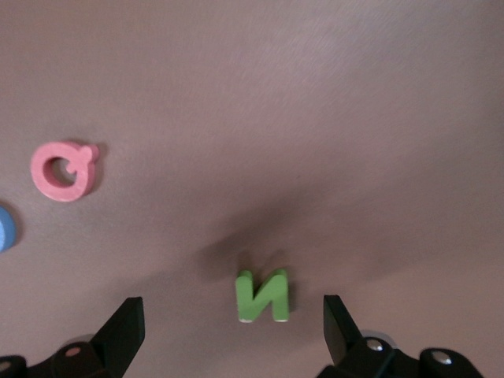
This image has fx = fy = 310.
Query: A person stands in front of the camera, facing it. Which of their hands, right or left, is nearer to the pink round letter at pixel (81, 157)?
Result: right
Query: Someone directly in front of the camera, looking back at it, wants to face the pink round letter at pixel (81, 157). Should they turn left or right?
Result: right
